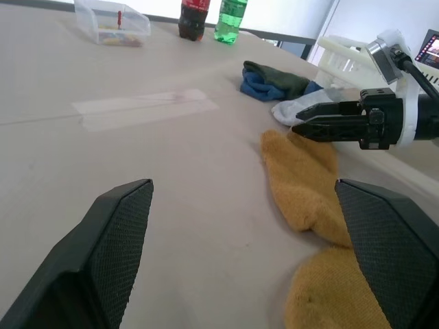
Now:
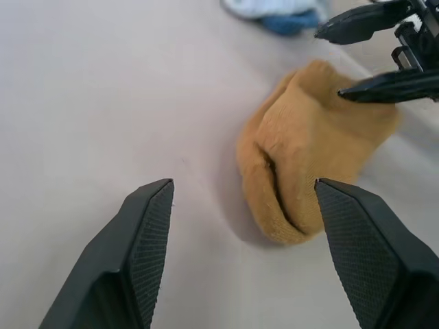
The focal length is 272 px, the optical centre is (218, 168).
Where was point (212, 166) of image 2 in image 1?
[268, 221]
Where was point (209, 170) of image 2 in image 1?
[265, 222]
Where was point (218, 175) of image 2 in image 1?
[272, 226]
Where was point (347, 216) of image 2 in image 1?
on the gripper
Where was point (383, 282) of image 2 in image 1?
on the gripper
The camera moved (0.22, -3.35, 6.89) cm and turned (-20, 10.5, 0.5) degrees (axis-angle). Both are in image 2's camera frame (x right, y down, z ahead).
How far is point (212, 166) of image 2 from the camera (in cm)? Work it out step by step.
Same point in image 1: (268, 221)
Lens distortion: small
Without the rotation = (268, 221) rotated by (20, -10.5, -0.5) degrees = (217, 124)
Shift in y = 124 - 166 = -42 px
Pixels from centre = 124 - 168 = -44 px
Depth = (focal length * move down - pixels from centre * move ahead) / shift = (272 * (-3.35) - (-44) * 6.89) / (-42) = (-911.2 - (-303.16)) / (-42) = -608.04 / (-42) = 14.5 cm
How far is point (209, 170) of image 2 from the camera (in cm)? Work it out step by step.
Same point in image 1: (265, 222)
Lens distortion: small
Without the rotation = (265, 222) rotated by (20, -10.5, -0.5) degrees = (214, 125)
Shift in y = 125 - 170 = -45 px
Pixels from centre = 125 - 168 = -43 px
Depth = (focal length * move down - pixels from centre * move ahead) / shift = (272 * (-3.35) - (-43) * 6.89) / (-45) = (-911.2 - (-296.27)) / (-45) = -614.93 / (-45) = 13.7 cm
